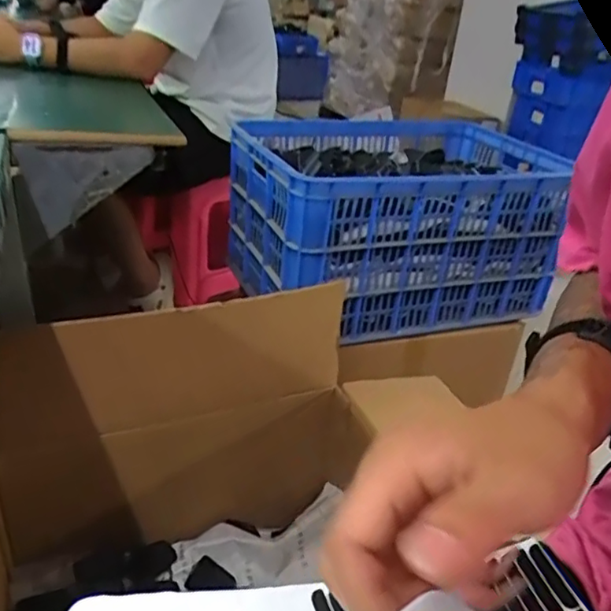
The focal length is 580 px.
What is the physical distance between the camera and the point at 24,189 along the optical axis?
0.798 m

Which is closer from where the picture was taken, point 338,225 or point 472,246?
point 338,225

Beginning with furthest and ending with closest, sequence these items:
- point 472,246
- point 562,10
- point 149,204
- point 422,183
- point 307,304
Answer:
1. point 562,10
2. point 149,204
3. point 472,246
4. point 422,183
5. point 307,304

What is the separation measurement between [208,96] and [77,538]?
1011 mm

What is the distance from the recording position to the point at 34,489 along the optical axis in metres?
0.725

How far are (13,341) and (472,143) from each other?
3.363ft

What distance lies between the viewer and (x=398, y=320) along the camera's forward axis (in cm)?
102.4

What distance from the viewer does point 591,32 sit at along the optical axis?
7.943 feet

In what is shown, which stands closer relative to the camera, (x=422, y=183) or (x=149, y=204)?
(x=422, y=183)

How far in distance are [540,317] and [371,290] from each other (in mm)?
371

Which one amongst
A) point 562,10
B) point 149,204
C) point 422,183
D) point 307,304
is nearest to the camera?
point 307,304

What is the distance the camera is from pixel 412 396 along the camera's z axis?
36.99 inches

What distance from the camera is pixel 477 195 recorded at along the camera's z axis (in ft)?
3.140

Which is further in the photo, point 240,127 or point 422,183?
point 240,127

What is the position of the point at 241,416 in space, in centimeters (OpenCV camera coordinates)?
(-9.3, 16.1, 84.0)

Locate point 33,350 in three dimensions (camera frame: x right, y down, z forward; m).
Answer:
(-0.300, 0.050, 0.641)

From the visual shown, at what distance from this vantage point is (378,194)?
882 mm

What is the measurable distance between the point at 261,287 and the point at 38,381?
465 mm

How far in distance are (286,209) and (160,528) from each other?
517 millimetres

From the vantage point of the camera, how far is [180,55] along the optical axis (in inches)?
53.60

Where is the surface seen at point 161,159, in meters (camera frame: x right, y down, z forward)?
(-0.222, -0.224, 0.893)

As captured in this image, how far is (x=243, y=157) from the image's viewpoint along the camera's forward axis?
1056mm

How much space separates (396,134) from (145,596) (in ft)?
3.769
